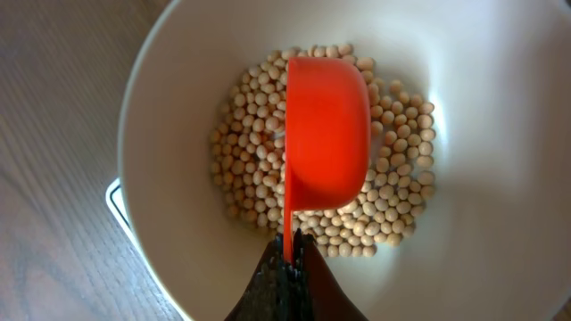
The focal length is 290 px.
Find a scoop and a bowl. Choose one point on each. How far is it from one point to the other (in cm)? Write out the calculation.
Scoop: at (327, 124), depth ≈ 9.0 cm
Bowl: at (476, 53), depth ≈ 11.2 cm
Difference in the image plane ≈ 6.9 cm
Depth difference = 11.2 - 9.0 = 2.2 cm
Straight-line distance = √(difference in the image plane² + depth difference²) = √(6.9² + 2.2²) = 7.2 cm
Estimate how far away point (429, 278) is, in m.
0.131
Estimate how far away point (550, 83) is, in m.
0.095
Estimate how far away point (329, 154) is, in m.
0.091
